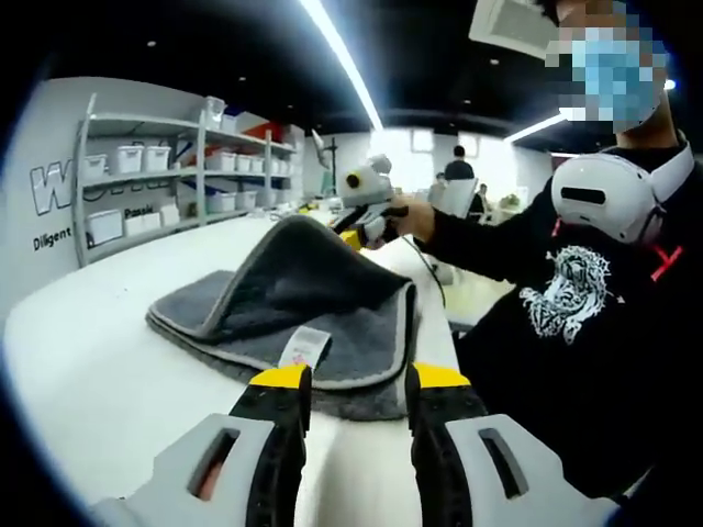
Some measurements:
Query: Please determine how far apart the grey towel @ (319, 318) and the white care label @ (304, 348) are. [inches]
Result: Roughly 2.0 inches.
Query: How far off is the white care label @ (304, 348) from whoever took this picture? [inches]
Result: Roughly 7.2 inches.
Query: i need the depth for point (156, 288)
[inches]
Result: Roughly 12.8 inches.
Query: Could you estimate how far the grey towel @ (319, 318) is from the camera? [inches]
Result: Roughly 9.1 inches.
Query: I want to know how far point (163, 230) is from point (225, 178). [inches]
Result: Roughly 68.6 inches.
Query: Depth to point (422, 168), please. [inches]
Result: Roughly 211.2 inches.
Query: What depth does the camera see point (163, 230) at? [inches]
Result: Roughly 70.6 inches.
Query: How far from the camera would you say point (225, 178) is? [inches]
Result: Roughly 125.6 inches.
